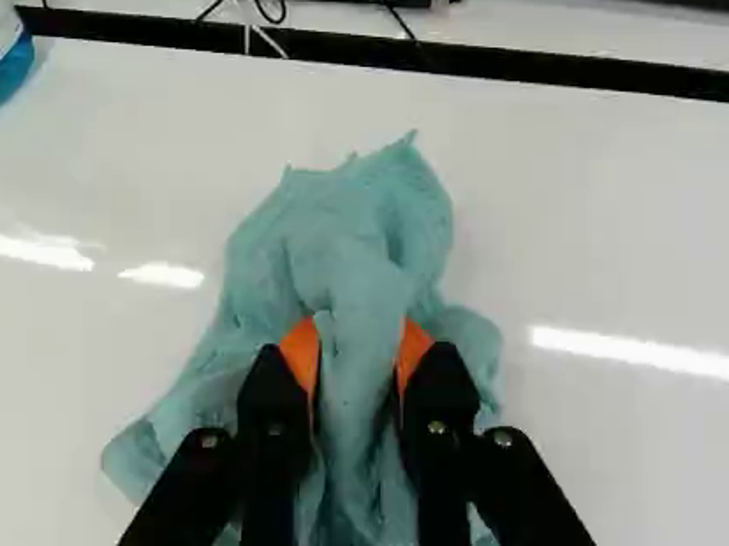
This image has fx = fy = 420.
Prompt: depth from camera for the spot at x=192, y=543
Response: 0.103 meters

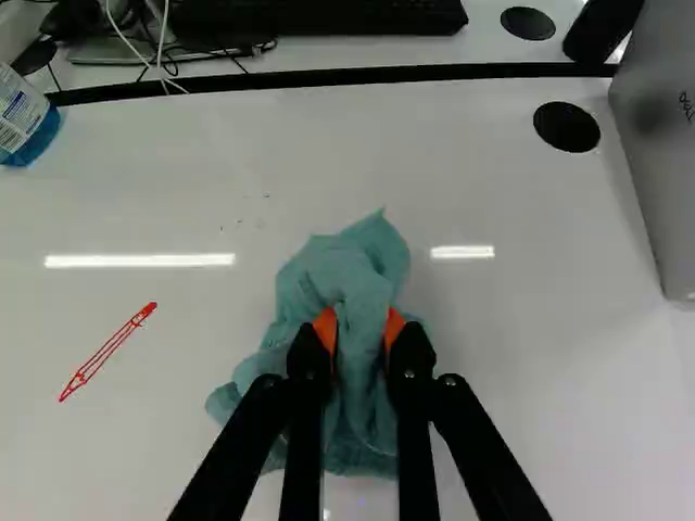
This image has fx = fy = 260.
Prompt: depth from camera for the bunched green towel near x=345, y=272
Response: 0.171 meters

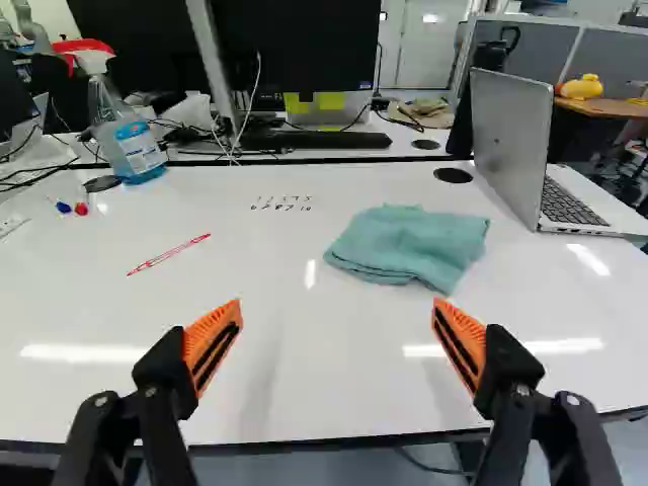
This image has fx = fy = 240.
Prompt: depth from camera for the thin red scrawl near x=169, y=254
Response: 0.351 meters

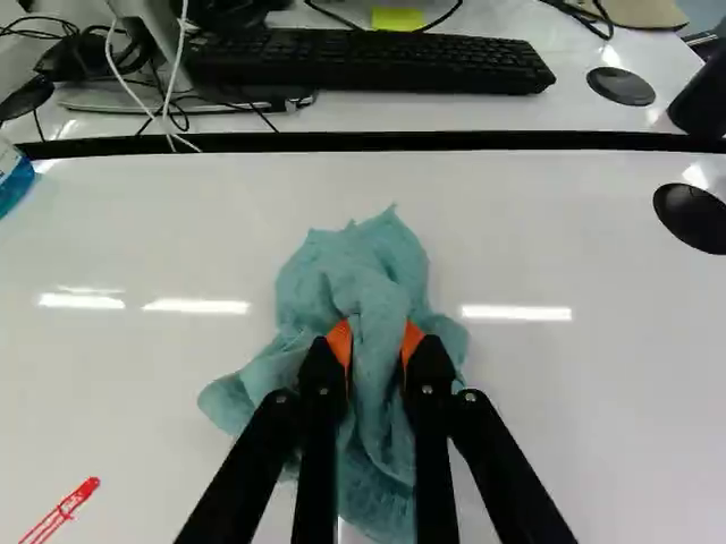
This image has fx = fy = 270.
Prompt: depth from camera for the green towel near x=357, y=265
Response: 0.190 meters

